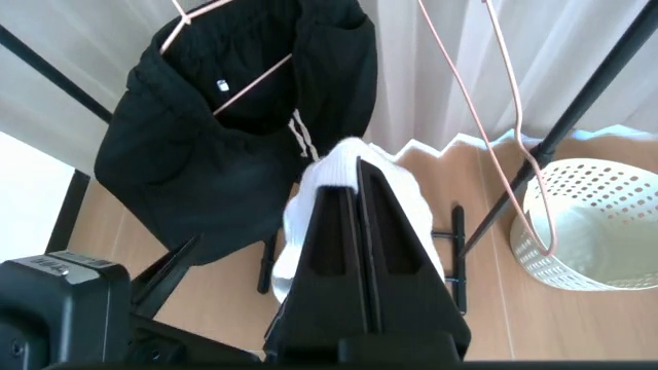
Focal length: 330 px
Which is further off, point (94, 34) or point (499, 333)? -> point (499, 333)
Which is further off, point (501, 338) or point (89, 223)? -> point (89, 223)
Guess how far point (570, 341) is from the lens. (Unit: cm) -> 109.9
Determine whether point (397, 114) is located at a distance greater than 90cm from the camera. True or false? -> True
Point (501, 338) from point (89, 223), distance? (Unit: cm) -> 182.5
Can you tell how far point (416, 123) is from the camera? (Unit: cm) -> 134.6
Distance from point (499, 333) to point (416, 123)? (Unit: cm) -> 81.2
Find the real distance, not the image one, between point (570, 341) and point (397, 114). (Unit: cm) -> 95.1
